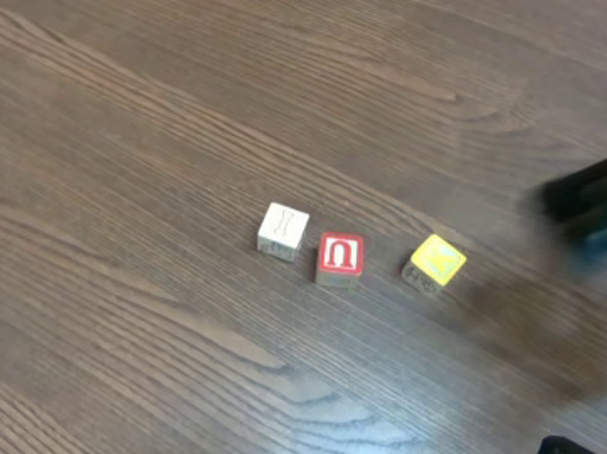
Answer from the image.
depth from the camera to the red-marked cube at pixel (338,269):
15 inches.
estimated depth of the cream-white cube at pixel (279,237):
16 inches.
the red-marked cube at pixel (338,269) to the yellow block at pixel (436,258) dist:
3 inches.
